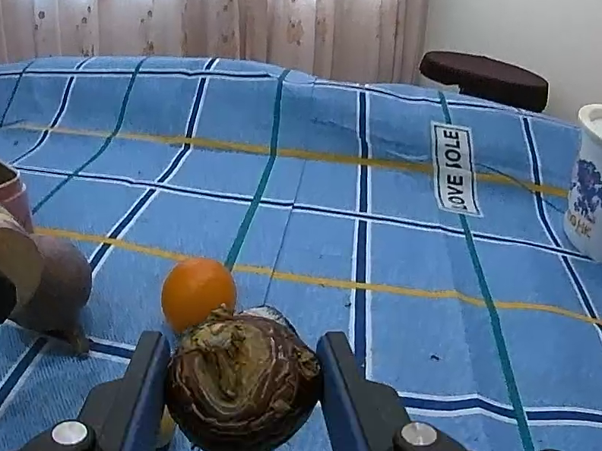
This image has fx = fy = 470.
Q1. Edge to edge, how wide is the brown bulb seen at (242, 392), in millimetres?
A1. My estimate is 37 mm.

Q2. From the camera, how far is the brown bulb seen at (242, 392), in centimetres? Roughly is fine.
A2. Its depth is about 10 cm.

